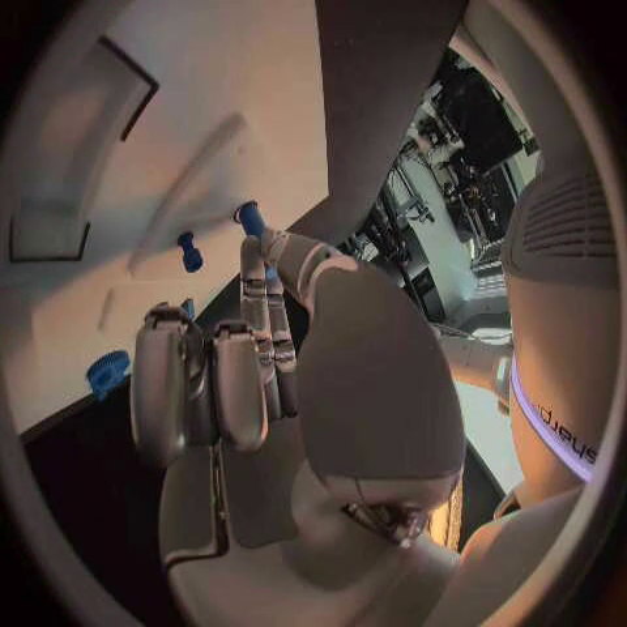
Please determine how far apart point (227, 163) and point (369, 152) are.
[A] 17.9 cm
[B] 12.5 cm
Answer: [A] 17.9 cm
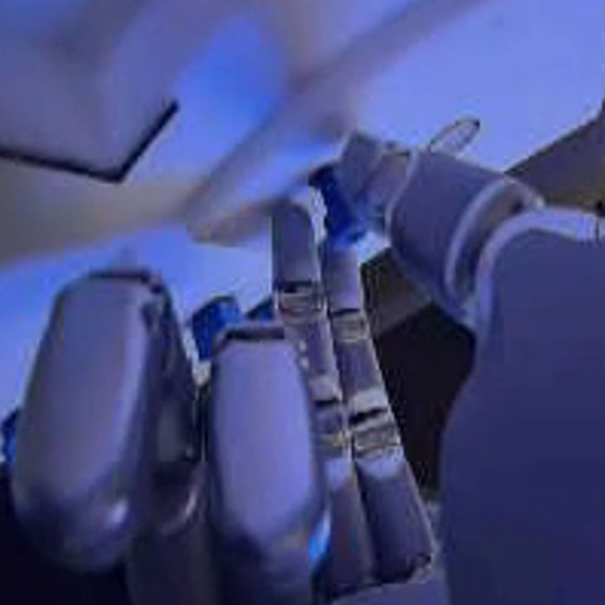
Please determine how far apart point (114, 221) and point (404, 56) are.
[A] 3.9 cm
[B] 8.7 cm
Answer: [B] 8.7 cm
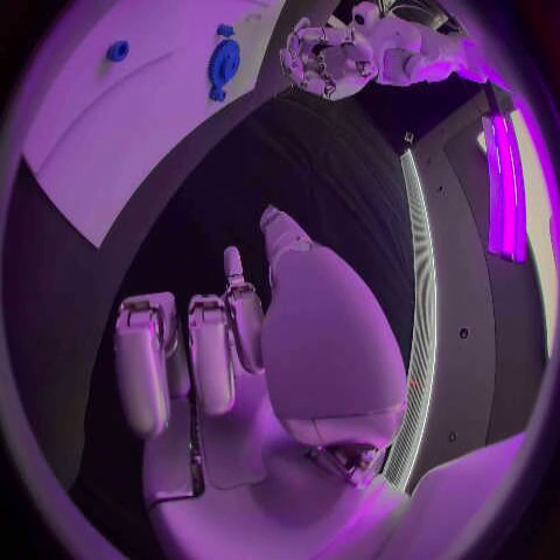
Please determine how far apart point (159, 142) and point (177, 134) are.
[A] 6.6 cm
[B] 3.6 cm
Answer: [B] 3.6 cm
